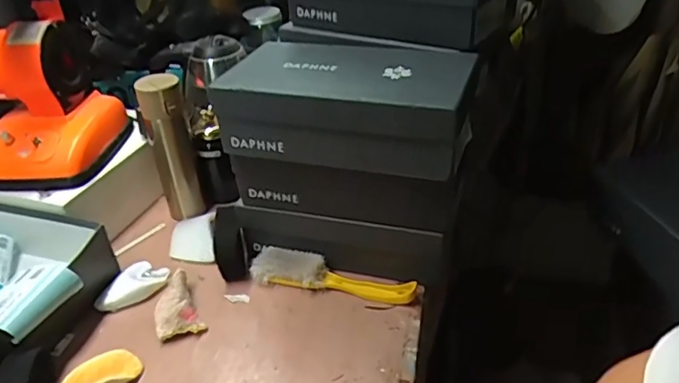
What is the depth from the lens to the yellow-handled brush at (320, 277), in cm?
75.7
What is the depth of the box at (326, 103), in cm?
70.1
